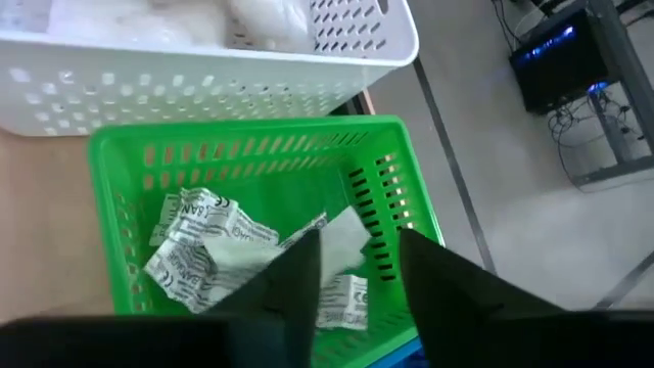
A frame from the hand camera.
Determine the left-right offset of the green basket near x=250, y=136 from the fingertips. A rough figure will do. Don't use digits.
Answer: two inches to the left
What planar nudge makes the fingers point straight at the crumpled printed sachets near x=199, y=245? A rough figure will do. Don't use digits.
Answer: three inches to the left, one inch down
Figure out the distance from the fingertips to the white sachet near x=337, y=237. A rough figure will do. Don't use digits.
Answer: three inches
